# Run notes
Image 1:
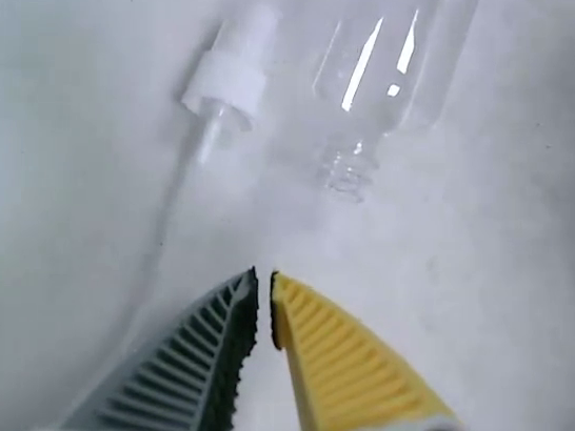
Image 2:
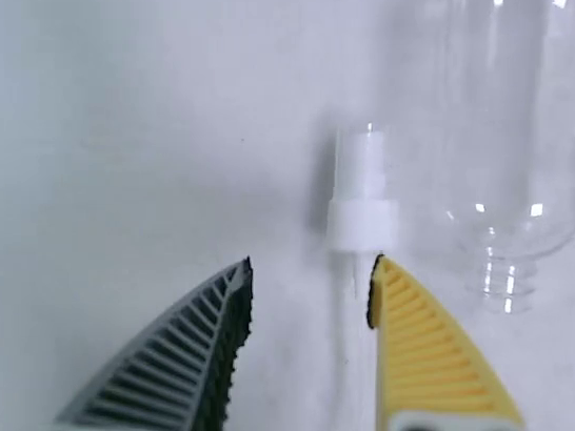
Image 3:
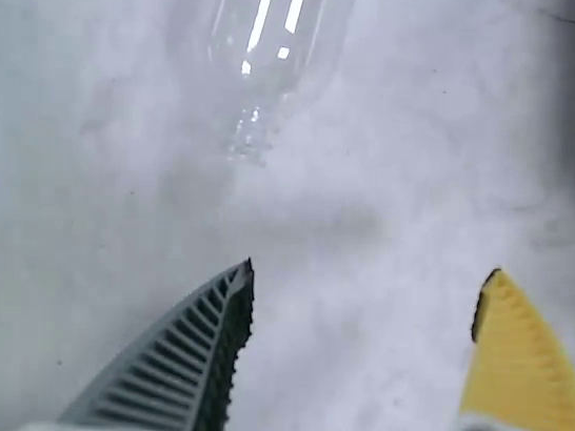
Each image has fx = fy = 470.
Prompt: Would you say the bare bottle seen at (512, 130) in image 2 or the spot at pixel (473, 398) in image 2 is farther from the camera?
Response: That's the bare bottle seen at (512, 130) in image 2.

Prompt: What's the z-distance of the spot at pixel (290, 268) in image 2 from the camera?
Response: I'd say 7.1 in.

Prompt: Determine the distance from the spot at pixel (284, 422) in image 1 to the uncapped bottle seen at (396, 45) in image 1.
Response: About 5.2 in apart.

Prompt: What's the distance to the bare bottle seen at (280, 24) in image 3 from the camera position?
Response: 6.6 in or so.

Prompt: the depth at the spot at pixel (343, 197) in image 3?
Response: Somewhere near 6.4 in.

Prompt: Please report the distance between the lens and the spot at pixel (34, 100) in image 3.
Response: Around 6.6 in.

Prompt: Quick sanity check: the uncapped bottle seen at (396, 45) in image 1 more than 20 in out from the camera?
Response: Nope.

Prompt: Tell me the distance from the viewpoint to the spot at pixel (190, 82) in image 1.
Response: About 6.7 in.

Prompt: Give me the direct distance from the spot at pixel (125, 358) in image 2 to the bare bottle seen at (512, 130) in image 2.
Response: Roughly 5.4 in.

